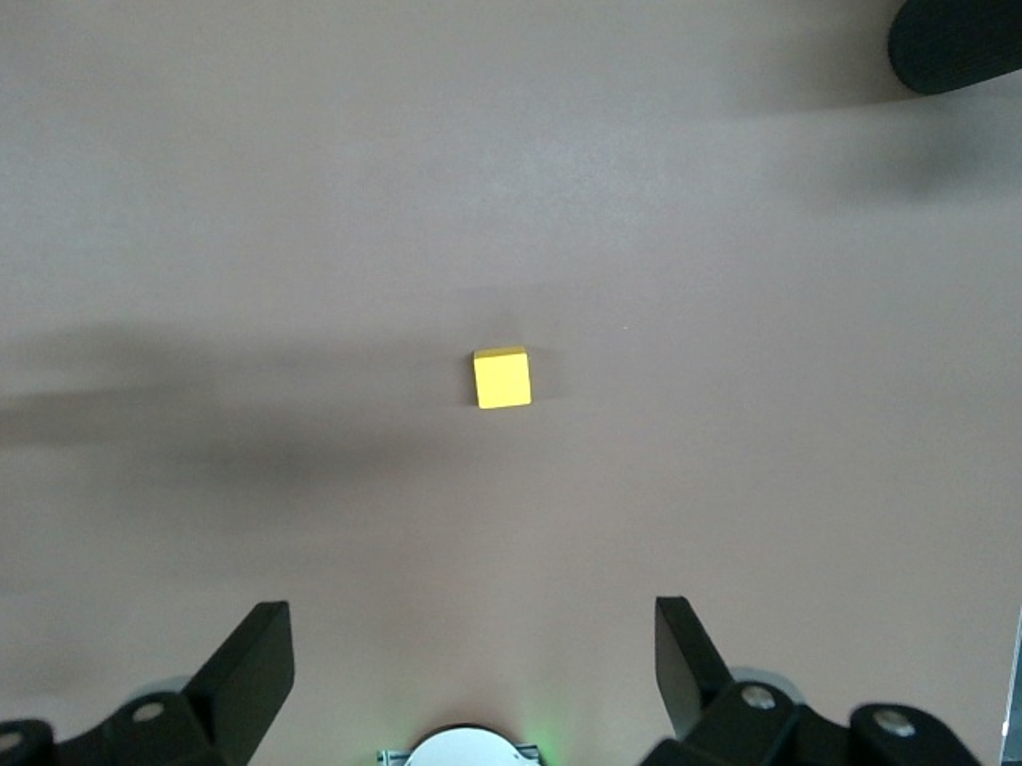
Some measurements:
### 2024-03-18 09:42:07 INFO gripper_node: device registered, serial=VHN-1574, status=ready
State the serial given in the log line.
The serial is VHN-1574.

### the block at <503, 379> how wide
(Unit: metres)
I'd put it at 0.055 m.

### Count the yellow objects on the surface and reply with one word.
One

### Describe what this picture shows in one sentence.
A small yellow cube sits on a plain greyish surface, with two black gripper fingers at the bottom and a dark rounded object in the top right corner.

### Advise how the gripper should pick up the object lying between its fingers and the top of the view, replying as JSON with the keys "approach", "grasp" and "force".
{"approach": "move down over it with the fingers open", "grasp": "close the fingers on two opposite flat sides", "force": "light to moderate"}

